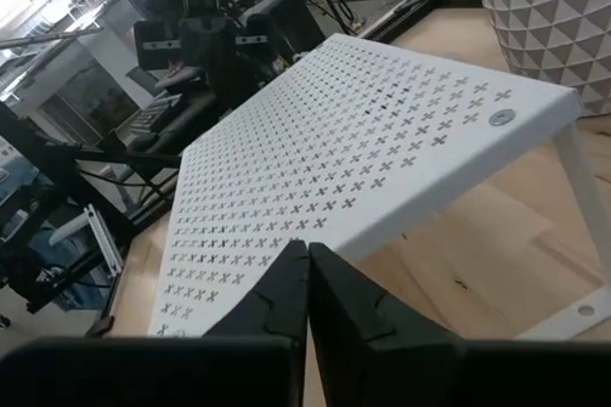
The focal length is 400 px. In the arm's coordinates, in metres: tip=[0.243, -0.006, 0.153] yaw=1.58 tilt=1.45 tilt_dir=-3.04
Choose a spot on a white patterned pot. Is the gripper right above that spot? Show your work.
White patterned pot: pixel (573, 16)
Going straight down, the gripper lands at: (368, 328)
Gap right in the image ≈ 0.184 m
Gap up in the image ≈ 0.204 m
Image right, in the arm's axes = (cos(yaw), sin(yaw)) = (cos(1.58), sin(1.58)) = (-0.009, 1.000)
Image up, in the arm's axes = (-sin(yaw), cos(yaw)) = (-1.000, -0.009)
Move = gap right * image right + gap up * image up = 0.184 * (-0.009, 1.000) + 0.204 * (-1.000, -0.009) = (-0.206, 0.182) m
New position = tip + move = (0.243, -0.006) + (-0.206, 0.182) = (0.037, 0.176) m
Distance to move = sqrt((-0.206)^2 + 0.182^2) = 0.275 m
Lined up (within 0.02 m)? 0.275 >= 0.02, so no
